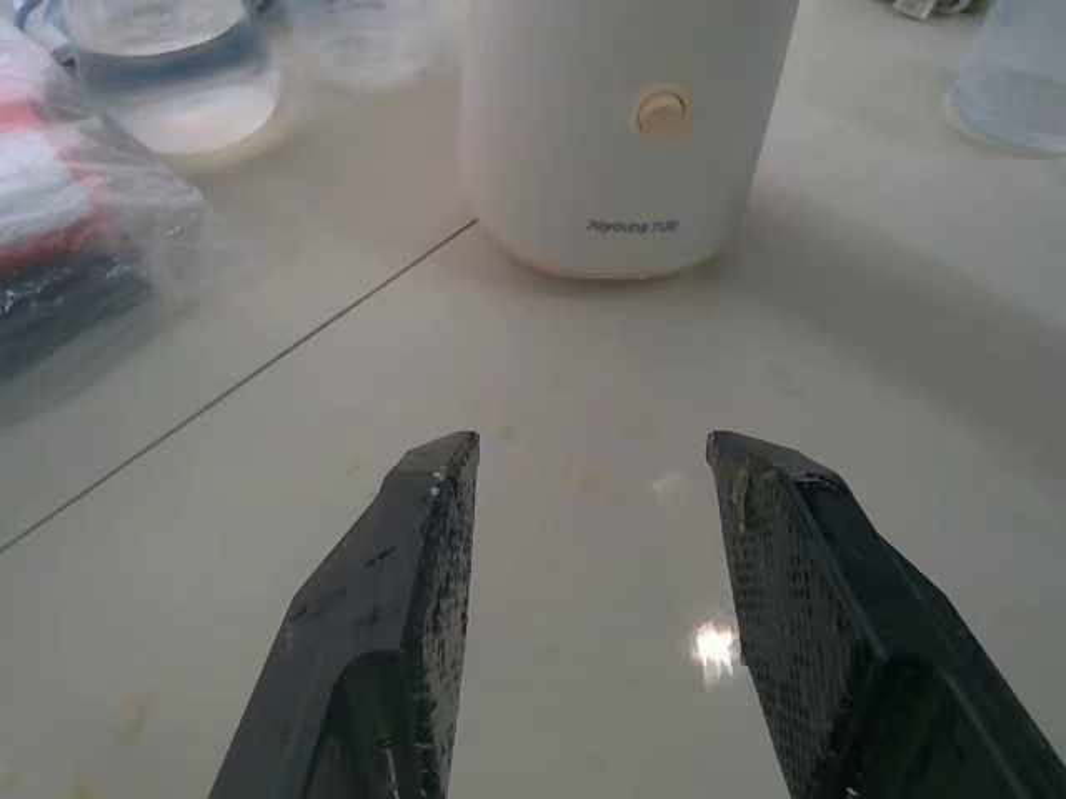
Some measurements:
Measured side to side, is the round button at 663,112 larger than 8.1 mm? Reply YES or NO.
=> YES
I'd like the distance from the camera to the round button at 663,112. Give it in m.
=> 0.23 m
